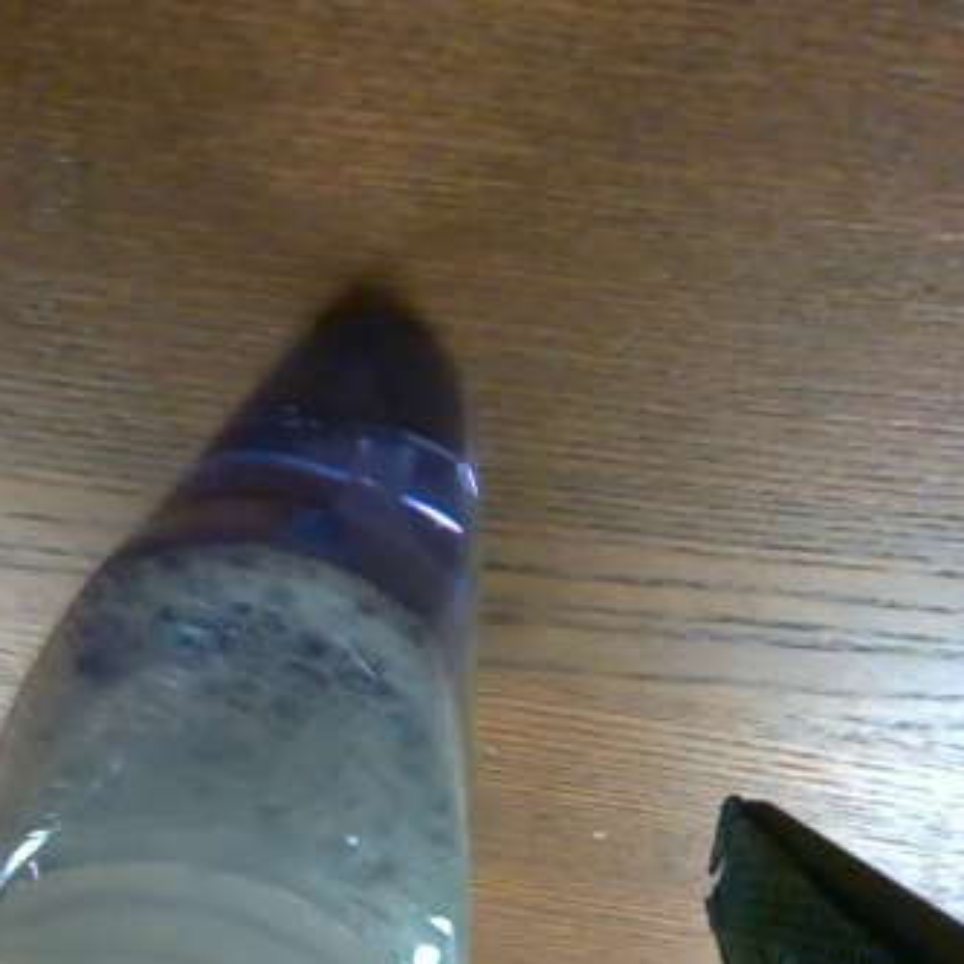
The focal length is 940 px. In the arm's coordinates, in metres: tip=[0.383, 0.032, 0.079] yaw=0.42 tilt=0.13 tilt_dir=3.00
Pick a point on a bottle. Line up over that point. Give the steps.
Bottle: at (218, 869)
Going straight down, the gripper lands at: (414, 524)
Gap right in the image ≈ -0.009 m
Gap up in the image ≈ 0.013 m (measured in the arm's xy plane; from this camera angle, the point appears below the landing spot)
Image right, in the arm's axes = (cos(yaw), sin(yaw)) = (cos(0.42), sin(0.42)) = (0.913, 0.408)
Image up, in the arm's axes = (-sin(yaw), cos(yaw)) = (-0.408, 0.913)
Move = gap right × image right + gap up × image up = -0.009 × (0.913, 0.408) + 0.013 × (-0.408, 0.913) = (-0.014, 0.008) m
New position = tip + move = (0.383, 0.032) + (-0.014, 0.008) = (0.369, 0.040) m
Distance to move = √((-0.014)² + 0.008²) = 0.016 m
Already lined up (within 0.02 m)? 0.016 < 0.02, so yes
